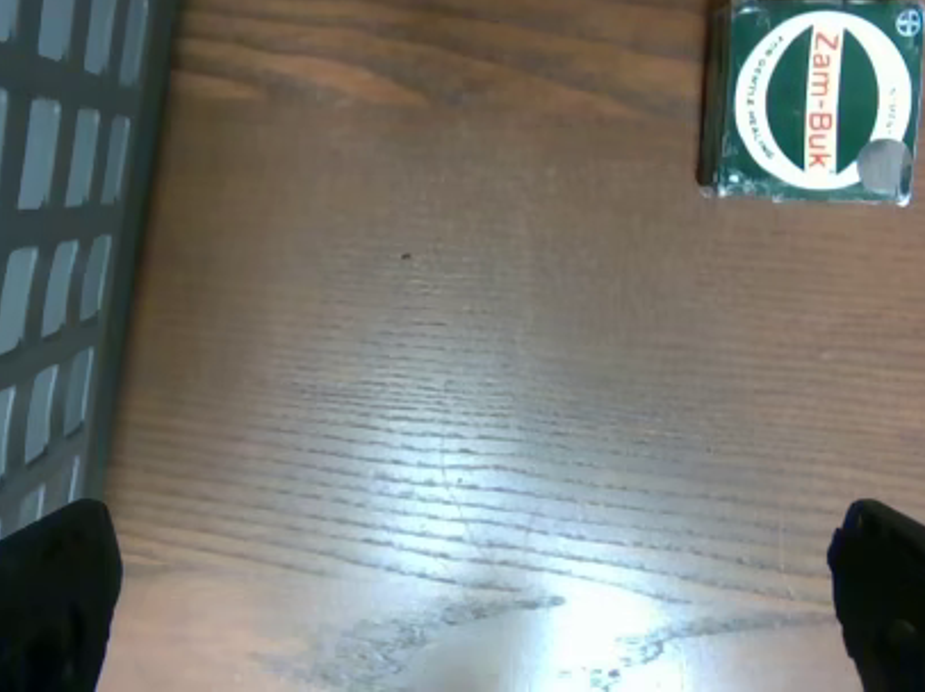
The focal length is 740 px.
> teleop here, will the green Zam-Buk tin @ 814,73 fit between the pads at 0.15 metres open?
Yes
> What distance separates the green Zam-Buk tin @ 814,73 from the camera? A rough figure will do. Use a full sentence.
The estimated depth of the green Zam-Buk tin @ 814,73 from the camera is 23 centimetres.
